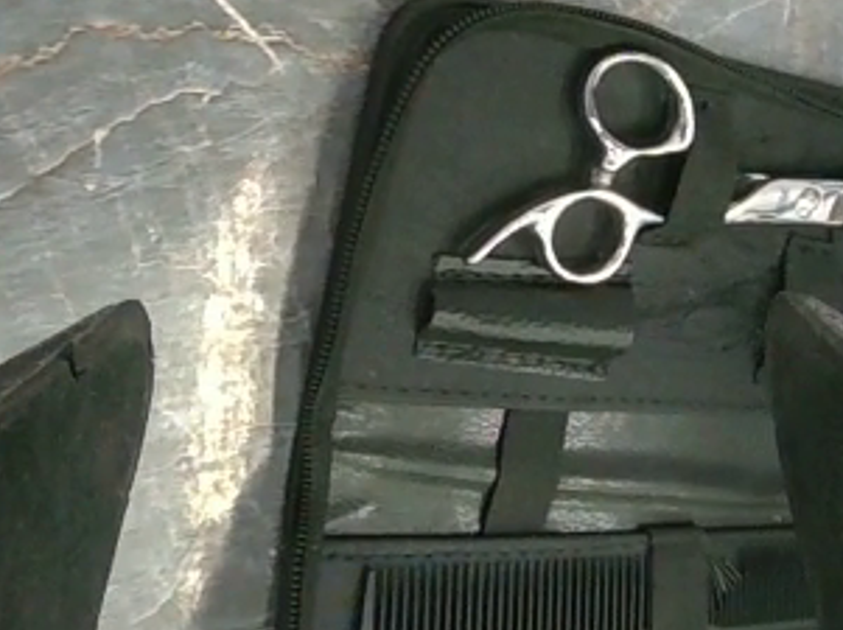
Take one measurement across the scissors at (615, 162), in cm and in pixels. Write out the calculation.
Real size ≈ 5.5 cm
Endpoints: (549, 266), (674, 71)
Apparent size = sqrt((674 - 549)^2 + (266 - 71)^2) = 232 px
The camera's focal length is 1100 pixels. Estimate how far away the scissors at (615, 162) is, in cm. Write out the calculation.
Depth = focal length * real size / apparent size = 1100 * 5.5 / 232 = 26.1 cm
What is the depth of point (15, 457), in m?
0.105
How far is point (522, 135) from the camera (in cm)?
25.1
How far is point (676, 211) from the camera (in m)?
0.265
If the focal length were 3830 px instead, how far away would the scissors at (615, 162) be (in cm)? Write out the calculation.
Depth = focal length * real size / apparent size = 3830 * 5.5 / 232 = 90.8 cm
